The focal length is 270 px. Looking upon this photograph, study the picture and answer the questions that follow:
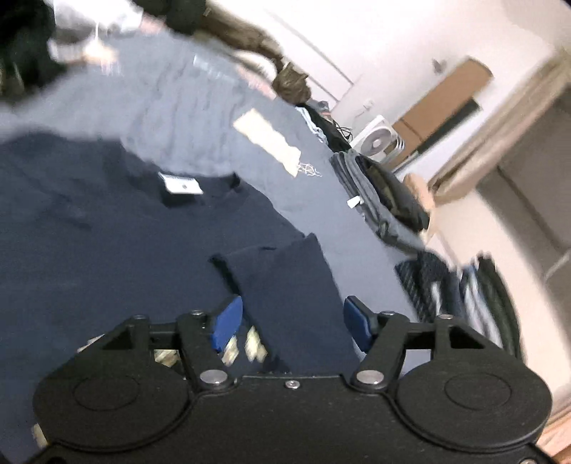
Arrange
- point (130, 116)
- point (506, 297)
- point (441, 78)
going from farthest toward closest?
point (441, 78) → point (506, 297) → point (130, 116)

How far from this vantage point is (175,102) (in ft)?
1.321

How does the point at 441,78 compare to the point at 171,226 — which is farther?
the point at 441,78

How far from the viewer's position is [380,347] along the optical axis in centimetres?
7.4

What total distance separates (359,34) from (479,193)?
127.8 centimetres

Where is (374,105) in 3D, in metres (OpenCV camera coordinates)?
(0.604, -0.968, 1.752)

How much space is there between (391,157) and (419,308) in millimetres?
1491

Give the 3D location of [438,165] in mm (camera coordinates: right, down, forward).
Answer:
(1012, -497, 1626)

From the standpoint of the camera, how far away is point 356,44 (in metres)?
1.324

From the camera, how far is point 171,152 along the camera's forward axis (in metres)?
0.309

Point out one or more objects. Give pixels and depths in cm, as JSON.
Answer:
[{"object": "white fan", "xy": [378, 139], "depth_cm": 165.2}, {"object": "folded-over sleeve", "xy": [293, 303], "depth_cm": 27.3}]

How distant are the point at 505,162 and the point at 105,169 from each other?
2041 millimetres

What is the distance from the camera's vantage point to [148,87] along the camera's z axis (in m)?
0.368

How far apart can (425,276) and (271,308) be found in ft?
1.499

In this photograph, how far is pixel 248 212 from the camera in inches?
12.48

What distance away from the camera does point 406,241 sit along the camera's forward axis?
710mm

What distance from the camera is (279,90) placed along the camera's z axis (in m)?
1.083

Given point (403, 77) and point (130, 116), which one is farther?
point (403, 77)
